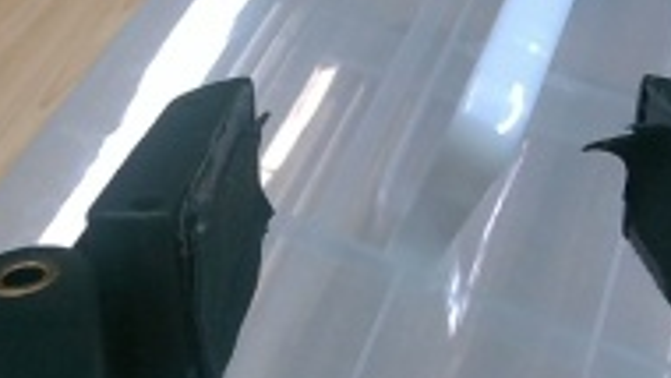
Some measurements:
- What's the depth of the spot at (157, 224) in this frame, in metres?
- 0.077 m
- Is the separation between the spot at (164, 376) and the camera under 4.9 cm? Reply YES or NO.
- NO
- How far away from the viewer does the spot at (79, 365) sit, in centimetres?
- 6.5 cm
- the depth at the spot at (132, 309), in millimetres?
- 81 mm
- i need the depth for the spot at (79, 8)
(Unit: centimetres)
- 44.5 cm
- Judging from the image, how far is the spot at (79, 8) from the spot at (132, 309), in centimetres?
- 40.2 cm
